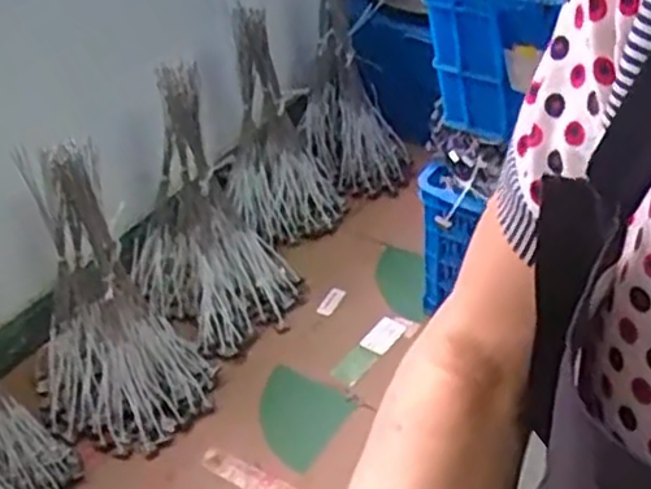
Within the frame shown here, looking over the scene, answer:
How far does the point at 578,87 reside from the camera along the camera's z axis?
12.44 inches

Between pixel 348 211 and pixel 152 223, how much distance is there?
525 mm

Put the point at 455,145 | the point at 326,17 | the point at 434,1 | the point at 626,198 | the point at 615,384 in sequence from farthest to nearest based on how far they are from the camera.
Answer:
the point at 326,17 > the point at 455,145 > the point at 434,1 > the point at 615,384 > the point at 626,198

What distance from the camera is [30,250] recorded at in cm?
158.6

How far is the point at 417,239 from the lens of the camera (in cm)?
212.5

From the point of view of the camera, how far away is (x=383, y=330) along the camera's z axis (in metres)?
1.843

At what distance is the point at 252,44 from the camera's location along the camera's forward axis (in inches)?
67.63

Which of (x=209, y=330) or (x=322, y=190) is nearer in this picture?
(x=209, y=330)

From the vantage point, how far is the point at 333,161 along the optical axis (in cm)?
213.1

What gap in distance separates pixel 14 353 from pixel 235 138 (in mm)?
652

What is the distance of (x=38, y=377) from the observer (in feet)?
5.754

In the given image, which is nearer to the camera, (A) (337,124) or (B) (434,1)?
(B) (434,1)

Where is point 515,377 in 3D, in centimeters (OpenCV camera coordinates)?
(8.9, 6.3, 39.7)

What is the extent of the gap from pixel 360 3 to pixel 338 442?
3.796 ft

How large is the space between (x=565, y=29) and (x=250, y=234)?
162.3 centimetres

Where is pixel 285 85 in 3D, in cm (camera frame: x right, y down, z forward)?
(-9.2, -36.3, 193.4)

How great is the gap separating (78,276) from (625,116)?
1526 millimetres

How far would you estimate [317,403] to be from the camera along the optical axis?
166.4 cm

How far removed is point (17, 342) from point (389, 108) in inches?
41.22

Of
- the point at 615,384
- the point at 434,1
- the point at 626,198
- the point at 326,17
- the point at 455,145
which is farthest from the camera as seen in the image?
the point at 326,17

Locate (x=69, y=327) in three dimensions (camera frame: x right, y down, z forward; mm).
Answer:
(-513, 165, 1708)

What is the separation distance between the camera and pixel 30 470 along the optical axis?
1633 mm

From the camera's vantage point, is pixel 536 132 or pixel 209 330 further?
pixel 209 330
